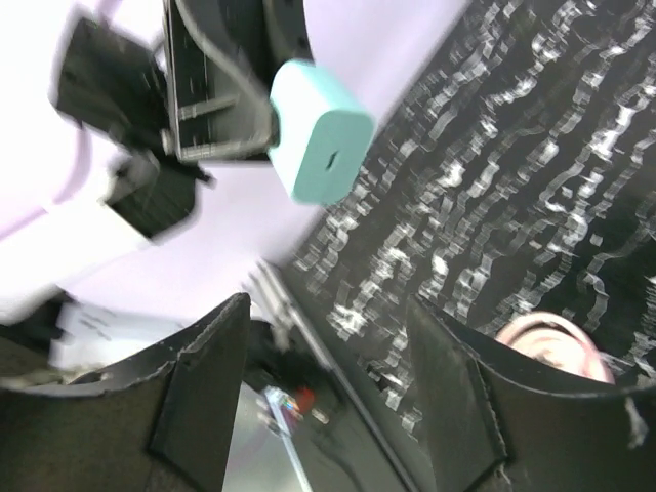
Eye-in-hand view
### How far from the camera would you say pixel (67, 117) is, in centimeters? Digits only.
28.4

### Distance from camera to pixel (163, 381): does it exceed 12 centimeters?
no

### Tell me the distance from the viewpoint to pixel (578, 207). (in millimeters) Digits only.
428

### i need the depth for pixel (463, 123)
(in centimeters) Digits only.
60.6

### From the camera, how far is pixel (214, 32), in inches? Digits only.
7.7

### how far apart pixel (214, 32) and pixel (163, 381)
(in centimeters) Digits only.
18.1

